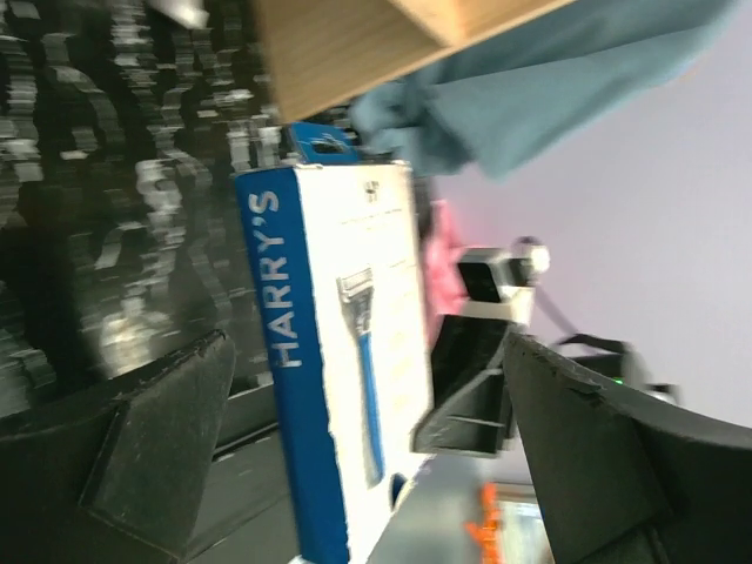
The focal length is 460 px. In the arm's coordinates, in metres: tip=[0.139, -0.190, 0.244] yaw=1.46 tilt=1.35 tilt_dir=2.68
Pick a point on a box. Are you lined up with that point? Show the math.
Box: at (330, 229)
Going straight down, the gripper lands at: (43, 377)
Gap right in the picture ≈ 0.016 m
Gap up in the picture ≈ 0.054 m
Picture right, in the arm's axes = (cos(yaw), sin(yaw)) = (cos(1.46), sin(1.46)) = (0.111, 0.994)
Picture up, in the arm's axes = (-sin(yaw), cos(yaw)) = (-0.994, 0.111)
Move = gap right * picture right + gap up * picture up = 0.016 * (0.111, 0.994) + 0.054 * (-0.994, 0.111) = (-0.052, 0.022) m
Target = tip + move = (0.139, -0.190) + (-0.052, 0.022) = (0.087, -0.168) m
Distance to move = sqrt((-0.052)^2 + 0.022^2) = 0.056 m
Lined up (within 0.02 m)? 0.056 >= 0.02, so no
